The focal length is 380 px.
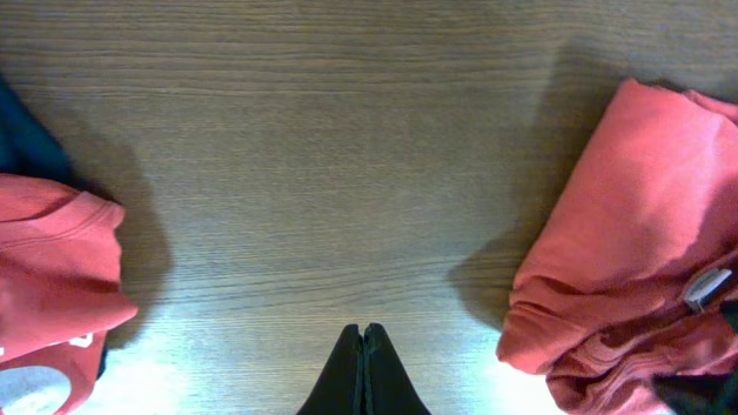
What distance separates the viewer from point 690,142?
259 mm

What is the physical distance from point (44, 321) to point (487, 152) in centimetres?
32.0

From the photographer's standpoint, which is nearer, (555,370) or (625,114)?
(625,114)

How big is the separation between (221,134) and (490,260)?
231 millimetres

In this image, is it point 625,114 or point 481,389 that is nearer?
point 625,114

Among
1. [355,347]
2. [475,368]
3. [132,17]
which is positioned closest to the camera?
[355,347]

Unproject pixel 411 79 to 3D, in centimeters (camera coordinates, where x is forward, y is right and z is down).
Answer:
(27.2, 3.1, -9.1)

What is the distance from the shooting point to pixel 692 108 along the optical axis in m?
0.256

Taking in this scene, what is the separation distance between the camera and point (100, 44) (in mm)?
257

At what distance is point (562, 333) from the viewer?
277 mm

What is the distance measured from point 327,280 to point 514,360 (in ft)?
0.515

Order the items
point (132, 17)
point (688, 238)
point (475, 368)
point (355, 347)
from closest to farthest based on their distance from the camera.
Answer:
point (355, 347), point (132, 17), point (688, 238), point (475, 368)

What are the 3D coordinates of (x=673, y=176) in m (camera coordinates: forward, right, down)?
(0.263, 0.212, -0.021)

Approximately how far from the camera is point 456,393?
1.135 ft

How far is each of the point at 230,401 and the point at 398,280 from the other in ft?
0.616

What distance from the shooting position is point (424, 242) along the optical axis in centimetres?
30.5

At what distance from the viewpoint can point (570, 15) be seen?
26.6 cm

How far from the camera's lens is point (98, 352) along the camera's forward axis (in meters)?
0.291

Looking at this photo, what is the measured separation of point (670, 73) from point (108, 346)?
493mm

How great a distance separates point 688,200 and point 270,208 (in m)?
0.300

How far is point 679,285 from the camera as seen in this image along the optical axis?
281 mm

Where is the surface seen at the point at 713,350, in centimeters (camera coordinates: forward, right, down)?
(26.2, 23.9, 9.9)
